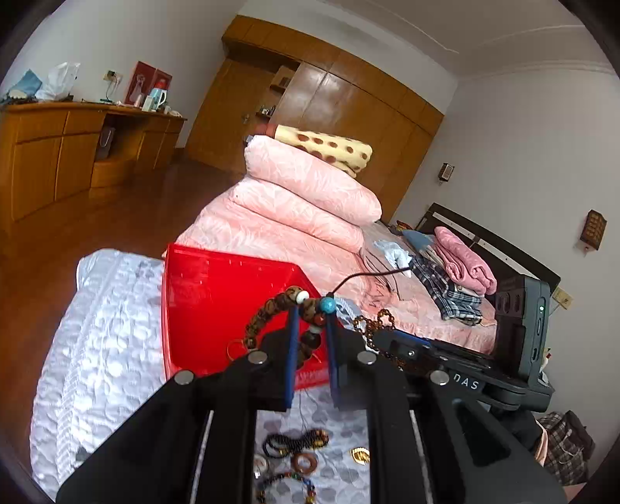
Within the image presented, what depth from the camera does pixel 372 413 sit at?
0.179ft

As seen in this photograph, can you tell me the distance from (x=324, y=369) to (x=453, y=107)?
4.218m

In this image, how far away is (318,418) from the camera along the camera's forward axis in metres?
0.252

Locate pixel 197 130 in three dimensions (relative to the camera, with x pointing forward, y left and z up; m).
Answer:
(3.321, 1.890, 2.034)

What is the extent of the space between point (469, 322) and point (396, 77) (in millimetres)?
3535

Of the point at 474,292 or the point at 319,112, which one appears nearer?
the point at 474,292

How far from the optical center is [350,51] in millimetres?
2582

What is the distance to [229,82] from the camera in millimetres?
3048

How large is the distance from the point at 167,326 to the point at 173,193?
212.1 centimetres

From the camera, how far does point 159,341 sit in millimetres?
243

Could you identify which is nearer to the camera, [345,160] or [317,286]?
[317,286]

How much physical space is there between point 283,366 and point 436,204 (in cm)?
309.8

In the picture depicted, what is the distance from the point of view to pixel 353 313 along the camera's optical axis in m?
0.535

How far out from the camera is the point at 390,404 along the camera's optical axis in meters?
0.055

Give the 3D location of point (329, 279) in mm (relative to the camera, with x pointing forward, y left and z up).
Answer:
(871, -71, -100)

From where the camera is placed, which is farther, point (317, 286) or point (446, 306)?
point (446, 306)

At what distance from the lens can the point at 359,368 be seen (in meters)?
0.074

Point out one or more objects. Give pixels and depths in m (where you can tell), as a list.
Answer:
- gold pendant [360, 454]: 0.213 m
- brown wooden bead string [267, 316]
- colourful bead bracelet [287, 485]
- red plastic box [217, 295]: 0.378 m
